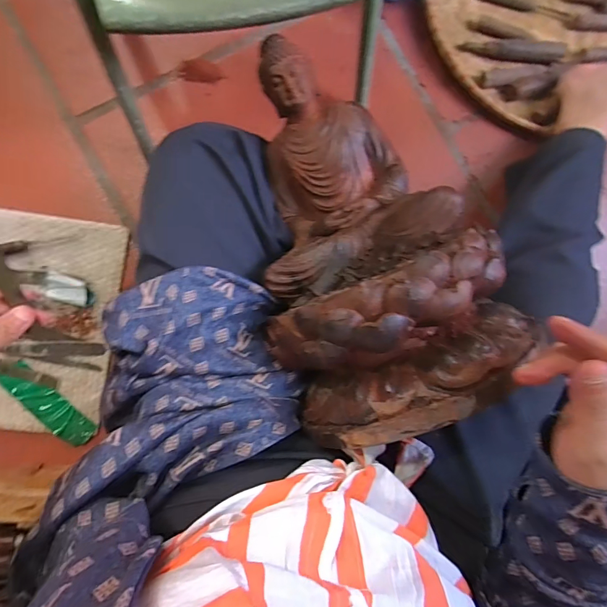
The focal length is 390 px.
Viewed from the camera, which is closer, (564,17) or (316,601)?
(316,601)

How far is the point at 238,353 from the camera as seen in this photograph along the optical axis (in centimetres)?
35.9

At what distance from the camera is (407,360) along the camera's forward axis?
12.80 inches

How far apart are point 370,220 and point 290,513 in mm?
260

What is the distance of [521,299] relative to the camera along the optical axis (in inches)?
18.91

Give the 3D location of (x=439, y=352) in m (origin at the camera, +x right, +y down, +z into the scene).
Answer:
(0.111, 0.040, 0.320)

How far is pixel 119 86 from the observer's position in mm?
465

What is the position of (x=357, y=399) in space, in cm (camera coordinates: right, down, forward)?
(4.5, 7.9, 32.2)

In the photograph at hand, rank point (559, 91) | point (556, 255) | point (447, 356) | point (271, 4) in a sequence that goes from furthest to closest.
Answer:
point (559, 91), point (556, 255), point (271, 4), point (447, 356)

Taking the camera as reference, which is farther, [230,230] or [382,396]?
[230,230]

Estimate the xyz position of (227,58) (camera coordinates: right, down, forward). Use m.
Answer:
(-0.118, -0.380, 0.604)

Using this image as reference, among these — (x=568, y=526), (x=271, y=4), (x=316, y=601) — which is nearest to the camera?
(x=316, y=601)

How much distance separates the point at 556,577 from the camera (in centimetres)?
27.4

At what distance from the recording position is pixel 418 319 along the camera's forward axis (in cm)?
30.0

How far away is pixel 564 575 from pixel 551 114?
2.052ft

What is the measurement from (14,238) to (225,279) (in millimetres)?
392

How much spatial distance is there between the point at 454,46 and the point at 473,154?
16.6cm

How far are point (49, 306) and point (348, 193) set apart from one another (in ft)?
1.490

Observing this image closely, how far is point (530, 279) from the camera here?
0.467 meters

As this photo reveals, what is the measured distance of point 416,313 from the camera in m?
0.293

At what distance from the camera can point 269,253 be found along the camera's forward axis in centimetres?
41.2

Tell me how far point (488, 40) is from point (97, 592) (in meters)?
0.793

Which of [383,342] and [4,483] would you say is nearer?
[383,342]
